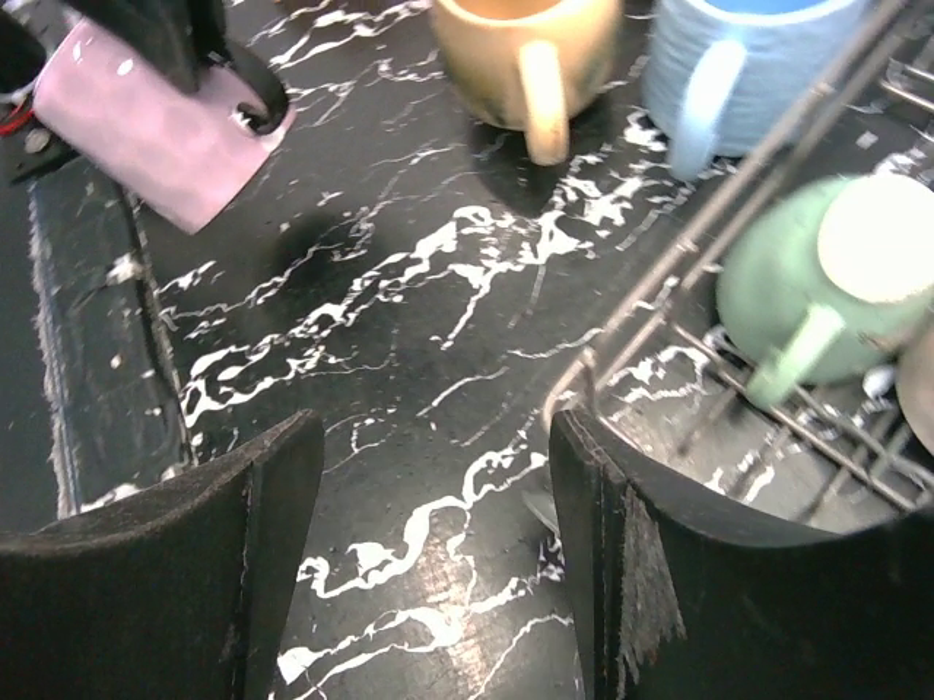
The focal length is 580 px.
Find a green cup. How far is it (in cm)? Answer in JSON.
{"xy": [825, 285], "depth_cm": 21.4}
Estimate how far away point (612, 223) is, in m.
0.32
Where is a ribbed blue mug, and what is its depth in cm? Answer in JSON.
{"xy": [731, 61], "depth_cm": 25.0}
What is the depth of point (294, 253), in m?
0.36
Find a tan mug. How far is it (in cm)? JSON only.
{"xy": [527, 61], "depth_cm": 27.2}
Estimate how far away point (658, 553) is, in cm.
7.6
